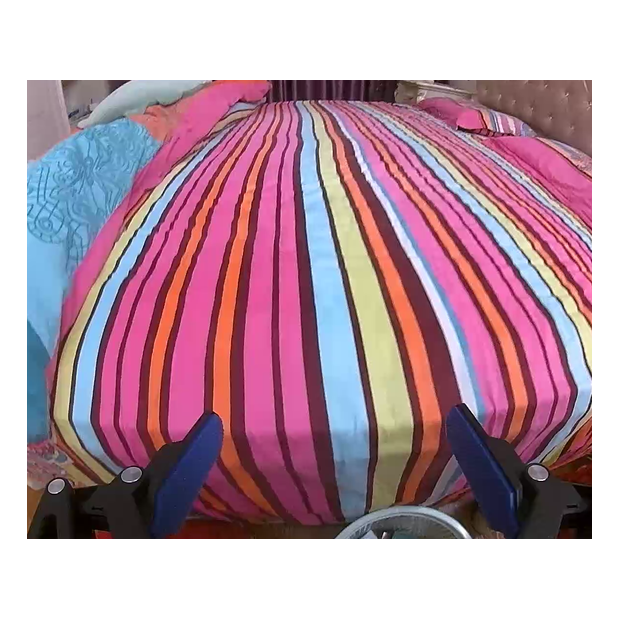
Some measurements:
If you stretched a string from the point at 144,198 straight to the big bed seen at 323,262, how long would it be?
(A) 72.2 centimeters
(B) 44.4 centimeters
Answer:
B
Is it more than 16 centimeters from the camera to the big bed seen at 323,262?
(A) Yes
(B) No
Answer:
A
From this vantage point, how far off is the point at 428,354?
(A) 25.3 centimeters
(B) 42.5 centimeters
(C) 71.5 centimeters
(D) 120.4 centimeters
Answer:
A
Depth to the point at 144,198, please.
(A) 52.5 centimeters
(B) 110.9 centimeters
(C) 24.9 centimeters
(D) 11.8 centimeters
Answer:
A
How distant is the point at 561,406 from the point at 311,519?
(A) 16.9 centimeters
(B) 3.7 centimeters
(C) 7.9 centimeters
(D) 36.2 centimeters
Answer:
D
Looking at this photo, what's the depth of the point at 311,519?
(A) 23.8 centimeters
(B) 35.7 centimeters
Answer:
B
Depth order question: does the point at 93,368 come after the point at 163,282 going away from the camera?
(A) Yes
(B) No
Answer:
B
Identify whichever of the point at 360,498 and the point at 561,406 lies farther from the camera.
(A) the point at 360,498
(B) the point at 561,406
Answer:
A
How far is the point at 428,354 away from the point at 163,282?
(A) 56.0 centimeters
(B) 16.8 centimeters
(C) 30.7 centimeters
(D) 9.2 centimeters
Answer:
C
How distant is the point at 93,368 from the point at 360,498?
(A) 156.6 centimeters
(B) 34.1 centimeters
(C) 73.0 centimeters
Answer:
B
